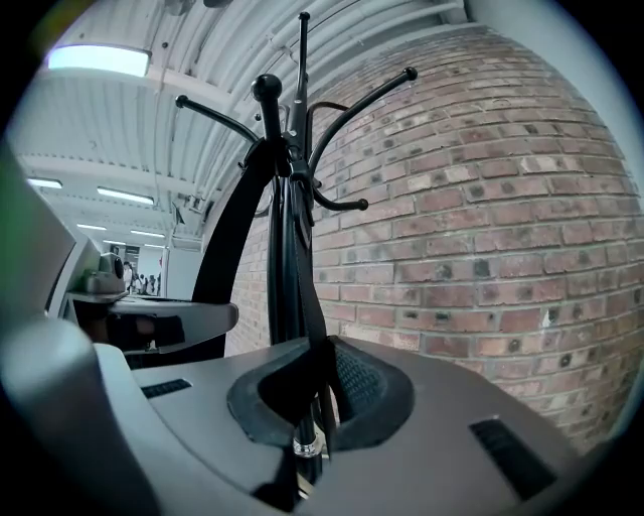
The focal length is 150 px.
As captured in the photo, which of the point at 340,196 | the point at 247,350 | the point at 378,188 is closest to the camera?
the point at 378,188

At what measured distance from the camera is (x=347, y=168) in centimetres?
49.9

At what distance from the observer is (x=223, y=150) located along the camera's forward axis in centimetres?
117.5

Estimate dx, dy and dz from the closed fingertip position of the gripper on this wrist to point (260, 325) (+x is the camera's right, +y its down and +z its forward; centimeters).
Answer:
(-36.4, 32.2, 68.7)

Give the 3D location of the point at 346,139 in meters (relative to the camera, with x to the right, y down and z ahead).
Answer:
(0.088, -0.481, 0.514)

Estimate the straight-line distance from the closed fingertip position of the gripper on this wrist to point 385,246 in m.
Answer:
0.344

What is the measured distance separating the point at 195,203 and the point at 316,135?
2693mm

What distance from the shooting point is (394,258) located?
37.3cm

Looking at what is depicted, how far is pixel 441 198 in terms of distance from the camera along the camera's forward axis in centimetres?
30.5

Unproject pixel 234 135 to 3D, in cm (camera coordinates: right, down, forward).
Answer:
(-80.9, -111.7, 102.3)

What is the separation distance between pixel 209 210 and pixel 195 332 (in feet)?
12.016

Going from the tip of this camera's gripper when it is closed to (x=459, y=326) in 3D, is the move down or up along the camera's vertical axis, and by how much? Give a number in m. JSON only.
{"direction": "down", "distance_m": 0.095}

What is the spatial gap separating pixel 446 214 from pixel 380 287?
24.8 cm

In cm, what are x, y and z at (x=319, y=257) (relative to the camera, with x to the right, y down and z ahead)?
(-1.9, -0.7, 54.3)

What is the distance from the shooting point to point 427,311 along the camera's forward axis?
1.009 ft

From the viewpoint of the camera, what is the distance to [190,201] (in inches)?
79.21

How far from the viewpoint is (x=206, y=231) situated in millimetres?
2611

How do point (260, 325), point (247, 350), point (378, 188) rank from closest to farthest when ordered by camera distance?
point (378, 188), point (260, 325), point (247, 350)

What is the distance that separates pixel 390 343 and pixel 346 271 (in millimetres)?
238

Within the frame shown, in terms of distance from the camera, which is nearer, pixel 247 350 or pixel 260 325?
pixel 260 325

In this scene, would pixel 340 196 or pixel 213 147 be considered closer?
pixel 340 196

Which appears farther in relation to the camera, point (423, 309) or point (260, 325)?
point (260, 325)

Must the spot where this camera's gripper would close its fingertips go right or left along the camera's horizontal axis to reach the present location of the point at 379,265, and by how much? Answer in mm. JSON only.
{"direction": "right", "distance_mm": 156}

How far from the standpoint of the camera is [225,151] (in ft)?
3.928

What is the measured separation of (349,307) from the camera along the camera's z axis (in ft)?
1.456

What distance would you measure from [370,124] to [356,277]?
0.567m

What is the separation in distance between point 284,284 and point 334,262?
1.164 ft
